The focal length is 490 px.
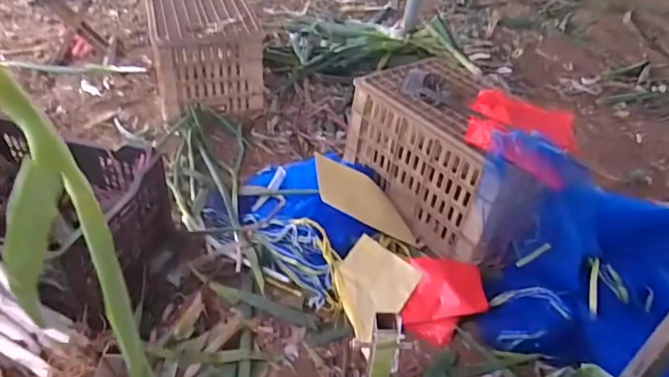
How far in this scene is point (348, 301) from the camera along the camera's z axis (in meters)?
1.03

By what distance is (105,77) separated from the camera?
1.70 m

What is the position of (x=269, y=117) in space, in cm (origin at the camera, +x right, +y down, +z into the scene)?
(-21.6, -23.3, 158.9)

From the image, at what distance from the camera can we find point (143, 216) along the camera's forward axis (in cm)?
104.2

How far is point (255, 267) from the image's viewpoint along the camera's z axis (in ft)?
3.65

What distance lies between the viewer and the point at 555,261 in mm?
1022

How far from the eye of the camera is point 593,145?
1.78 metres

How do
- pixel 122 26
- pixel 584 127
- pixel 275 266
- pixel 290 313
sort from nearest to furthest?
pixel 290 313 < pixel 275 266 < pixel 584 127 < pixel 122 26

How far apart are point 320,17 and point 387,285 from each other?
1623 millimetres

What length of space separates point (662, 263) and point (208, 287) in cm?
100.2

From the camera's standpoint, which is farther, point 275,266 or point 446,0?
point 446,0

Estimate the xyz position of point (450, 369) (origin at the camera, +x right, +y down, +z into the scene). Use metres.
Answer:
(0.230, 0.360, 0.994)

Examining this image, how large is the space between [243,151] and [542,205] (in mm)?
840

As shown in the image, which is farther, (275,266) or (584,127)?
(584,127)

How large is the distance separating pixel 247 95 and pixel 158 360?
3.005 ft

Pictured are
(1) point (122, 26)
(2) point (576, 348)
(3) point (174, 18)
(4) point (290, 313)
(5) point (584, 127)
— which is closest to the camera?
(2) point (576, 348)

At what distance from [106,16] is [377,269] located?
1.80m

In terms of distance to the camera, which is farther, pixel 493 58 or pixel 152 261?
pixel 493 58

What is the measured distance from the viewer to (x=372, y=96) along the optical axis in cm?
121.2

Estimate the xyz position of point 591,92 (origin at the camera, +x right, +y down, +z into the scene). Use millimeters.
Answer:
(1052, -394, 2044)

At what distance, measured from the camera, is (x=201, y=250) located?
1.15 metres

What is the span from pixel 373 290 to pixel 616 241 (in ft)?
2.04

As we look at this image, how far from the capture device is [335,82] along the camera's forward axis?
179.9 cm
